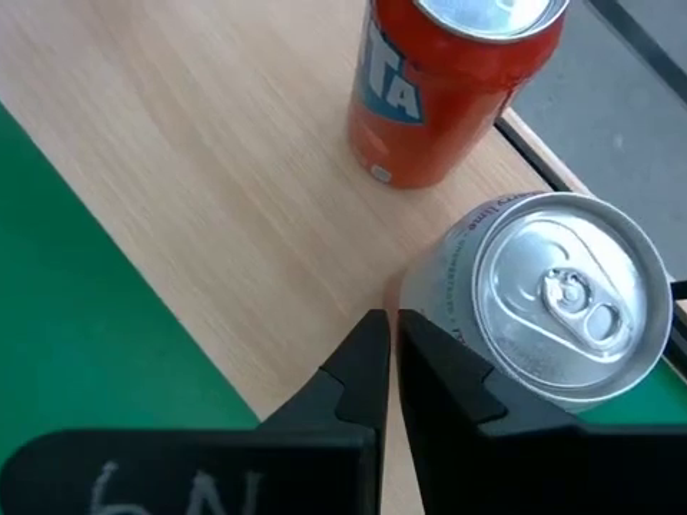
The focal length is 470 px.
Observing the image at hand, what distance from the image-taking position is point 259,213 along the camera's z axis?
0.791 feet

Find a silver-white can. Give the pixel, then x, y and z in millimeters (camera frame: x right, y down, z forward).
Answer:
(553, 309), at (61, 15, 135)

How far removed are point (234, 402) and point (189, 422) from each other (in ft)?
0.09

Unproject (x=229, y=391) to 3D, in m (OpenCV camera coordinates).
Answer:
(-0.064, 0.075, 0.265)

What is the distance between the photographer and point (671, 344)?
10.88 inches

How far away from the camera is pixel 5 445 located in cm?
25.3

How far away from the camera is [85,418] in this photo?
0.846ft

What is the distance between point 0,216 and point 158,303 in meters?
0.11

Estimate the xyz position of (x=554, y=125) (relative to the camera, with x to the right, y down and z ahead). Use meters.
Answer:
(0.563, -0.353, 1.222)

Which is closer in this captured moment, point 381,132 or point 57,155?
point 381,132

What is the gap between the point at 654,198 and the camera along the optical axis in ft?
3.95

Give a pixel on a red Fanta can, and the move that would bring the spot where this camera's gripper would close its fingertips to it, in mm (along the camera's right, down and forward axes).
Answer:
[438,86], offset (17, -73, 39)

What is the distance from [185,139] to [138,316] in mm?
105

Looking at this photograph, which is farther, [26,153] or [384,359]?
[26,153]

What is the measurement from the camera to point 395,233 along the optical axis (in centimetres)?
24.3

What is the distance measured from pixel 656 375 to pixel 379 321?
0.27 metres

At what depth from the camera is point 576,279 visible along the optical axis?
0.455 feet

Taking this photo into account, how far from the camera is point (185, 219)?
0.24 metres

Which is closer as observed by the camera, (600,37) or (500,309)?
(500,309)
